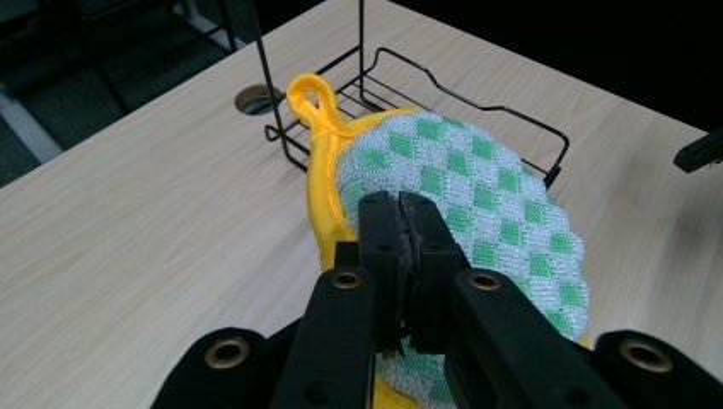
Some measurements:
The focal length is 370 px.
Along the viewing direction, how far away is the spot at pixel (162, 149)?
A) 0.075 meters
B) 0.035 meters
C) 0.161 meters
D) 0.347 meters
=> D
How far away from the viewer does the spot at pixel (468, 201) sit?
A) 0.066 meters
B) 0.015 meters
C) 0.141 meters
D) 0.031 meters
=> C
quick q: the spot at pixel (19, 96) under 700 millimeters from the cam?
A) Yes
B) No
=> B
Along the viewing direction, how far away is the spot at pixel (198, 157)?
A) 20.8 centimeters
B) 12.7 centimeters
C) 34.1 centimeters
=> C
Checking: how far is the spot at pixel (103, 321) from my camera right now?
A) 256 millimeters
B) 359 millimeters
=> A
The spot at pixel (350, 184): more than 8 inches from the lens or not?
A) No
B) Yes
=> A
